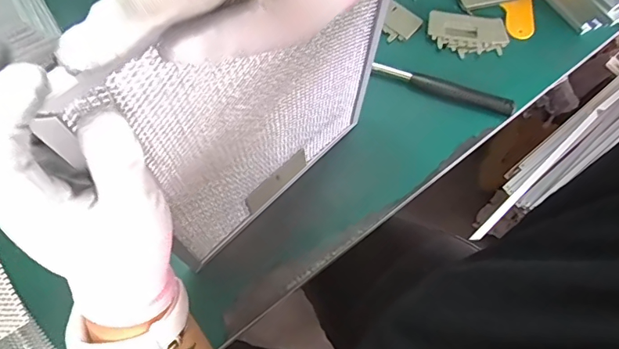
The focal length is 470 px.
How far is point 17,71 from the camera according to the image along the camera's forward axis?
0.596 ft

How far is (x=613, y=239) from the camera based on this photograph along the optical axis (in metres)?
0.27

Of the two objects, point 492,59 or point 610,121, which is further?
point 610,121

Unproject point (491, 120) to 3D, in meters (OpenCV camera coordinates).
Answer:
(0.229, -0.068, 0.588)

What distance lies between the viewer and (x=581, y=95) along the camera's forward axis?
4.019ft

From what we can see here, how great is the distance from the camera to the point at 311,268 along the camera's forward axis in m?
0.51

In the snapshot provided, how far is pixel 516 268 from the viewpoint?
31.2cm

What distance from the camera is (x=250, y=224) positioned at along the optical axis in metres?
0.53

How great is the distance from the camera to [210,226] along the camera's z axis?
0.46 metres

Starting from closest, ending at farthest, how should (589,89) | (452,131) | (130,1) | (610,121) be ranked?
1. (130,1)
2. (452,131)
3. (610,121)
4. (589,89)

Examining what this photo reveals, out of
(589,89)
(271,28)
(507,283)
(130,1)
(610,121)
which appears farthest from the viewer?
(589,89)

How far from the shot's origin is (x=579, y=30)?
0.66m

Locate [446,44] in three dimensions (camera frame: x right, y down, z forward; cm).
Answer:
(18.4, -17.3, 63.0)

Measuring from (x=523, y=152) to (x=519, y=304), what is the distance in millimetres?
986

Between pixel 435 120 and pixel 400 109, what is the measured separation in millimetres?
47

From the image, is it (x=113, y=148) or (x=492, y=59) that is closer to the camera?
(x=113, y=148)

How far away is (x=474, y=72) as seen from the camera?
61.4cm

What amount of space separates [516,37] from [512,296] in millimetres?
471

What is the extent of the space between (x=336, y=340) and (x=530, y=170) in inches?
16.68

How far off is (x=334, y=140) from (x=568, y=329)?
35.5 centimetres

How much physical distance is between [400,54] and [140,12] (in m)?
0.49

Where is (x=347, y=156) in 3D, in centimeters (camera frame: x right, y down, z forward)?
(4.7, -2.1, 57.5)

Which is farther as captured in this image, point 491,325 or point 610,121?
point 610,121
